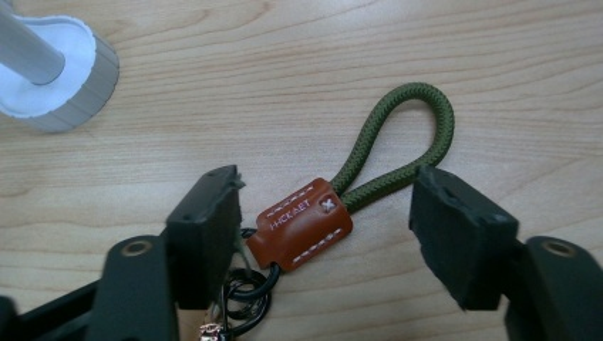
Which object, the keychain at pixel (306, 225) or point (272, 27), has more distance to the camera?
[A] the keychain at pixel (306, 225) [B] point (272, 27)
B
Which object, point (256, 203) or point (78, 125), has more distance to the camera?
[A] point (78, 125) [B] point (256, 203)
A
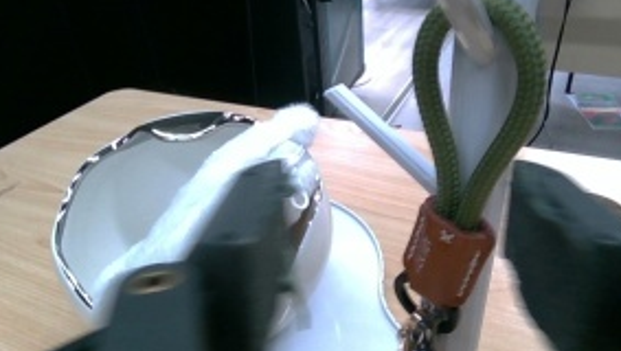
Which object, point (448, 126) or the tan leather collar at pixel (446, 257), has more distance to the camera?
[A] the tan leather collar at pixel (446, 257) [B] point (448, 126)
A
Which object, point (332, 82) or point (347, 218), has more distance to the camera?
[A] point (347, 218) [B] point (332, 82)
B
